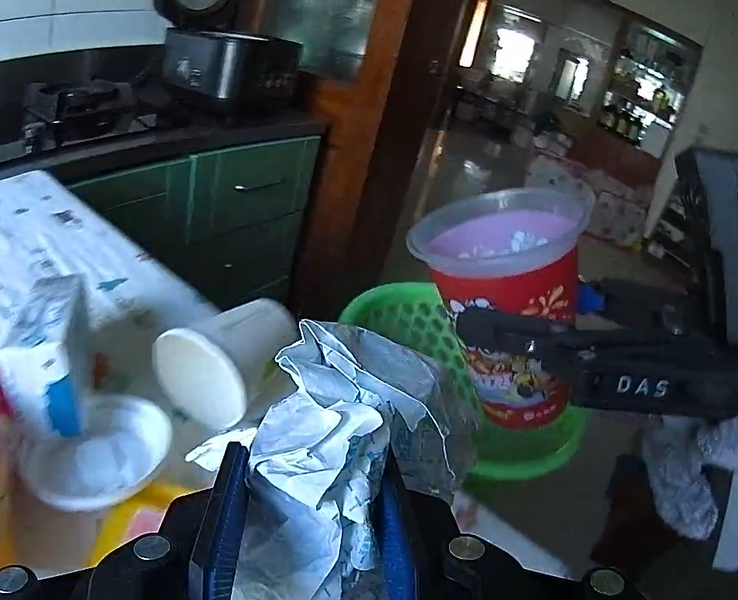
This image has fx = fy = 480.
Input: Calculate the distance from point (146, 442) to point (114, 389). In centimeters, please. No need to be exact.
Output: About 6 centimetres
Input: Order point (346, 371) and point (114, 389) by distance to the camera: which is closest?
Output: Point (346, 371)
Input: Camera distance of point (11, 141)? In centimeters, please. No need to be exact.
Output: About 65 centimetres
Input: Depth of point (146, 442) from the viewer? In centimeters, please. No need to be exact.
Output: About 26 centimetres
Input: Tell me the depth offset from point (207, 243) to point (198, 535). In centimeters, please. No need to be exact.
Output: About -94 centimetres
